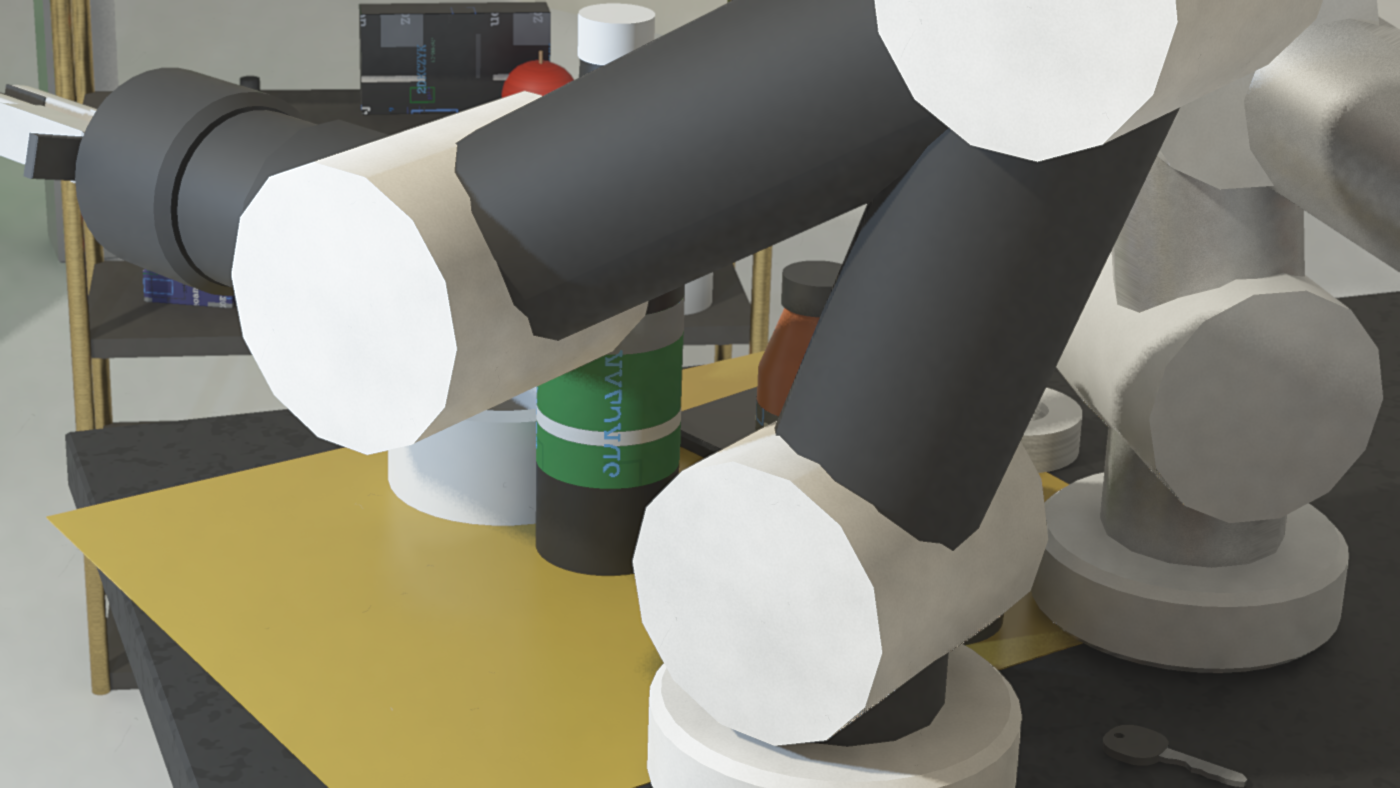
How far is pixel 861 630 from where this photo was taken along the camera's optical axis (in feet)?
2.96

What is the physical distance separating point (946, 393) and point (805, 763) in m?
0.15

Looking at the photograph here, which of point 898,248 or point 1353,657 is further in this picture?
point 1353,657

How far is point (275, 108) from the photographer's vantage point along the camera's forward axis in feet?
3.44

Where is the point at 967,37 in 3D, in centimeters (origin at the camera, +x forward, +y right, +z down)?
(81.2, 7.8, -10.4)

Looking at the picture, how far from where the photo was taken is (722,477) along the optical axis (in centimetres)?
91.9

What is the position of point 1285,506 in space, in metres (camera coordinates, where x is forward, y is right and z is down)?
(1.072, 0.226, 0.044)

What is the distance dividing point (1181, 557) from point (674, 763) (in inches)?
9.70

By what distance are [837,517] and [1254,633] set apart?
254 mm

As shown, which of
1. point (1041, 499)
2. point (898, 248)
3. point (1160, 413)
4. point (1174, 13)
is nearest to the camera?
point (1174, 13)

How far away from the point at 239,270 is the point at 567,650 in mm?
223

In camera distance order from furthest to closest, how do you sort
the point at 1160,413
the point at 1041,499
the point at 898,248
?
the point at 1160,413 > the point at 1041,499 > the point at 898,248

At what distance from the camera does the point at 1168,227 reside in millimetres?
1042

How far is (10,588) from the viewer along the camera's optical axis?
8.604ft

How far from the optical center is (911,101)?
841 millimetres

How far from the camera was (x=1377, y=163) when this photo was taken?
97.8cm

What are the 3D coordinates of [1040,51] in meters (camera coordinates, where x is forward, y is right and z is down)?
(0.799, 0.098, -0.099)

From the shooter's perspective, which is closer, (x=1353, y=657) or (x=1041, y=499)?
(x=1041, y=499)

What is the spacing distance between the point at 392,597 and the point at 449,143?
25.2 cm

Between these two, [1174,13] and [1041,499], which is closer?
[1174,13]

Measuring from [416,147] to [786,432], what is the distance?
15.7 centimetres

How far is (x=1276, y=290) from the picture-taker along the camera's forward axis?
3.400ft

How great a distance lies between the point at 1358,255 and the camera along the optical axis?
3613mm
